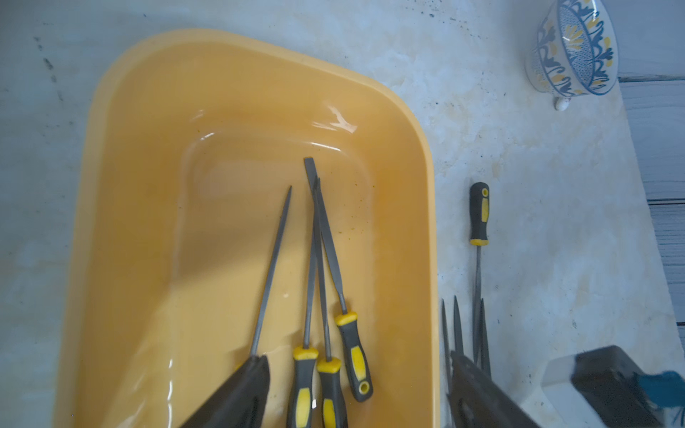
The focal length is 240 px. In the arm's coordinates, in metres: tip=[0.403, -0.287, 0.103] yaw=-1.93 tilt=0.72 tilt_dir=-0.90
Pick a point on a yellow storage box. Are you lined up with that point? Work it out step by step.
Yellow storage box: pixel (111, 93)
Going straight down, the gripper lands at: (302, 314)
Gap right in the image ≈ -0.089 m
Gap up in the image ≈ 0.097 m
Image right, in the arm's axes = (cos(yaw), sin(yaw)) = (cos(-1.93), sin(-1.93)) = (-0.352, -0.936)
Image up, in the arm's axes = (-sin(yaw), cos(yaw)) = (0.936, -0.352)
Move = gap right × image right + gap up × image up = -0.089 × (-0.352, -0.936) + 0.097 × (0.936, -0.352) = (0.122, 0.049) m
New position = tip + move = (0.403, -0.287) + (0.122, 0.049) = (0.525, -0.238) m
Distance to move = √(0.122² + 0.049²) = 0.131 m
Lined up (within 0.02 m)? 0.131 ≥ 0.02, so no
